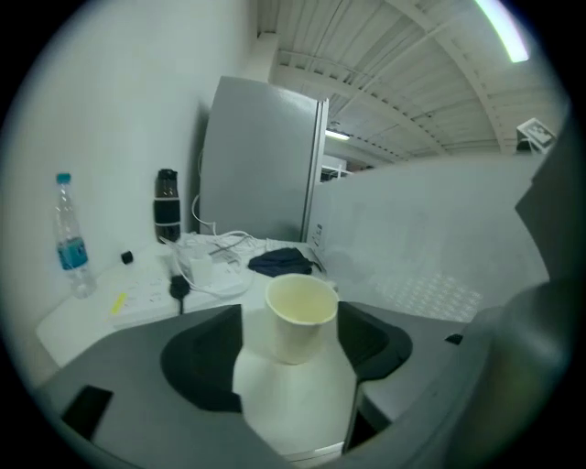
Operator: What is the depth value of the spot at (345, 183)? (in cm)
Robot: 33.2 cm
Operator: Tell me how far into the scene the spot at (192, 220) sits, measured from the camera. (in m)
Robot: 0.617 m
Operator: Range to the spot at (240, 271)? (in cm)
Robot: 32.5 cm
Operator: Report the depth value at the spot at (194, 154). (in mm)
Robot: 539 mm
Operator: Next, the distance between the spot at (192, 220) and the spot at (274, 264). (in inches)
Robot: 21.5 in
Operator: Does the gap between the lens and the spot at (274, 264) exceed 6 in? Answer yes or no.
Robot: Yes
